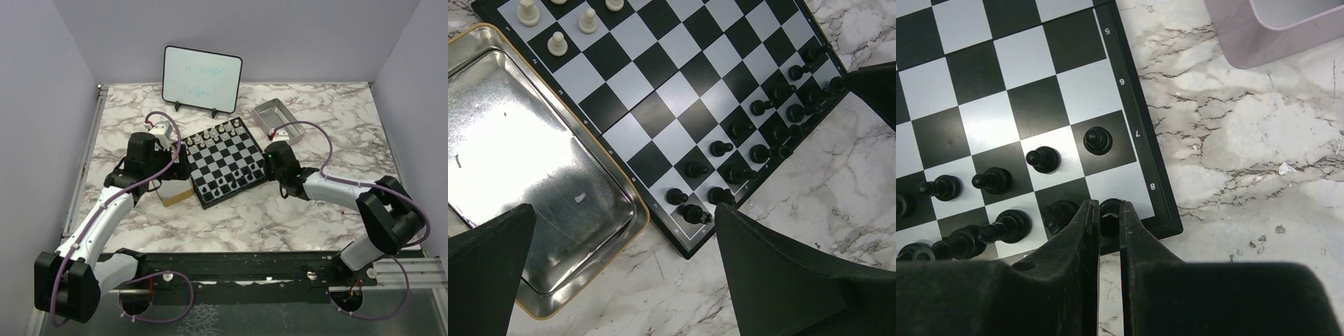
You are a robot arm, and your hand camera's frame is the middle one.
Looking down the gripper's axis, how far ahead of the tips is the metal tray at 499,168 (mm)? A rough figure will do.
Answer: Projected onto the approach axis, the distance from the fingertips to the metal tray at 499,168 comes to 83 mm.
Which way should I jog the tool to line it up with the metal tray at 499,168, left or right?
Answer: With respect to the fingers, the metal tray at 499,168 is located on the left.
